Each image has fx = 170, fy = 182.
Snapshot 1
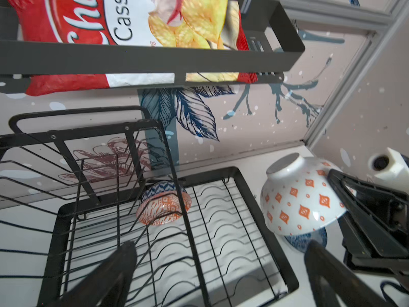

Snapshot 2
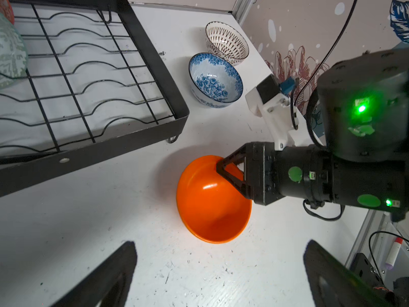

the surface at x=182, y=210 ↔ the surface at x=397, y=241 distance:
57.0 centimetres
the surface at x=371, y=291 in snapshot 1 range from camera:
5.7 centimetres
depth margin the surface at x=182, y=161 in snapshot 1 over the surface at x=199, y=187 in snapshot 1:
10.2 centimetres
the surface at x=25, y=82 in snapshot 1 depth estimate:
20.4 centimetres
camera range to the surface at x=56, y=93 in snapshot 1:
35.8 centimetres
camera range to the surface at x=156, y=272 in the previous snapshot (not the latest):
36.7 centimetres
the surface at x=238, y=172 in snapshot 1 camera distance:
48.4 centimetres
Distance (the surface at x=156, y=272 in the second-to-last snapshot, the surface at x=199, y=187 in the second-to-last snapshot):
20.3 centimetres
